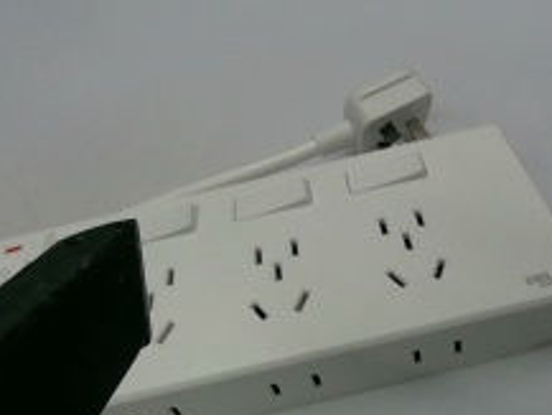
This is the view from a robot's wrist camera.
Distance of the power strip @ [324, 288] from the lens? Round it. 7 in.
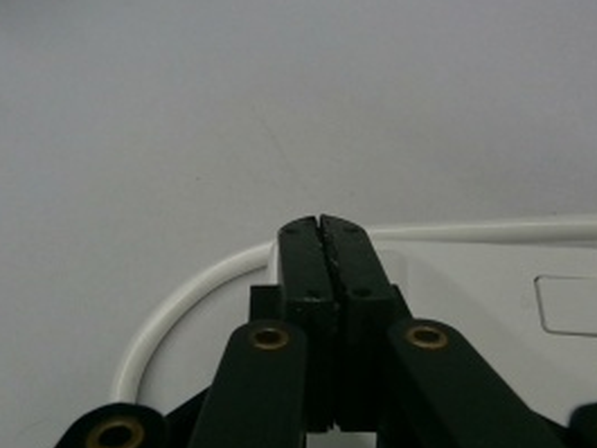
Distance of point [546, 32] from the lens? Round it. 8 in.
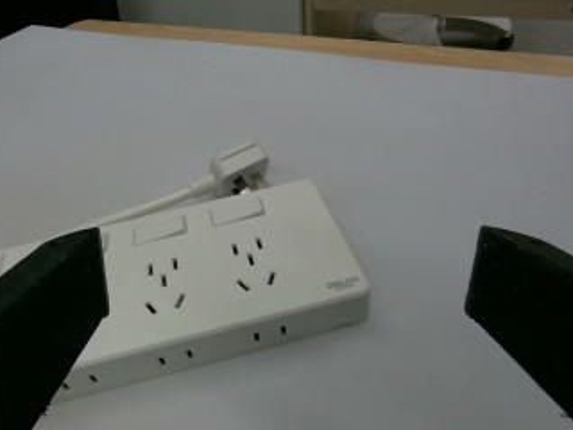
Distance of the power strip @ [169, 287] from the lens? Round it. 7 in.
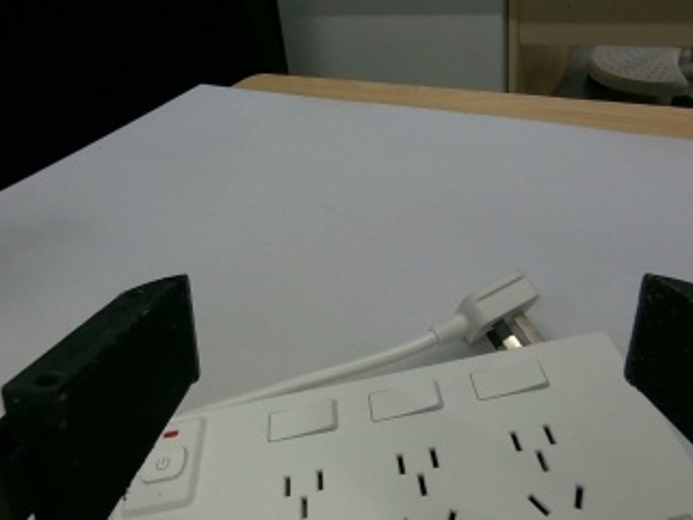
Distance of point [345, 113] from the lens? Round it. 19 in.
